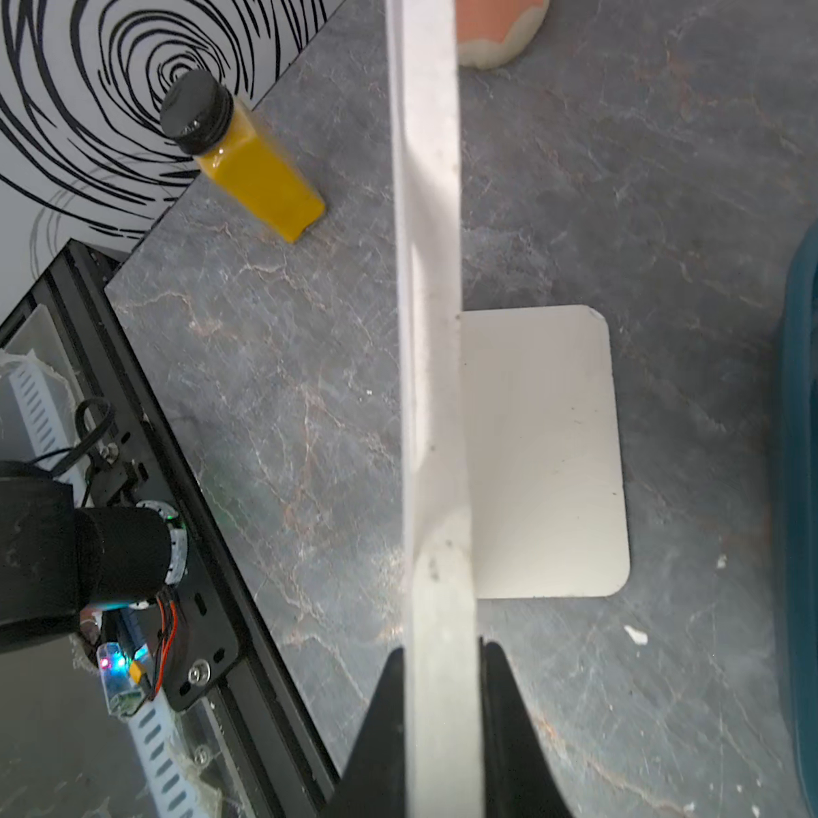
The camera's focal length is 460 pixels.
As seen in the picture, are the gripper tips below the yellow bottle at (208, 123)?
yes
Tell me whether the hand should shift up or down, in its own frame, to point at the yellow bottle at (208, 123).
up
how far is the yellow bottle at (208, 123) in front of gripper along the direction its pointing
around 23.7cm
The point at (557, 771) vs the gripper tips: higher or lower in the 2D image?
lower
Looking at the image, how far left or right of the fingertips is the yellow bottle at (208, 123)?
left: 13.7cm
